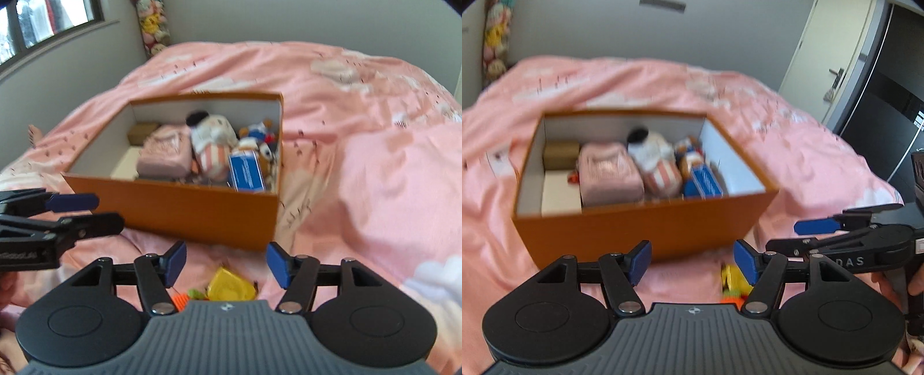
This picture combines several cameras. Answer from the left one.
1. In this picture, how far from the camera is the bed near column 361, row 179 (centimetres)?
21.7 cm
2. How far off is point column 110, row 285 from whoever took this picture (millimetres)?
65 mm
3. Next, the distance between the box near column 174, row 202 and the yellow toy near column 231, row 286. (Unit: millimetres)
119 mm
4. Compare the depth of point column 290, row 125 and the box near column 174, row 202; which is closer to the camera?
the box near column 174, row 202
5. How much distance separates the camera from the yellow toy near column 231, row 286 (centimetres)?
24.3 cm
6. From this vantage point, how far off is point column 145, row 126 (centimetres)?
39.9 cm
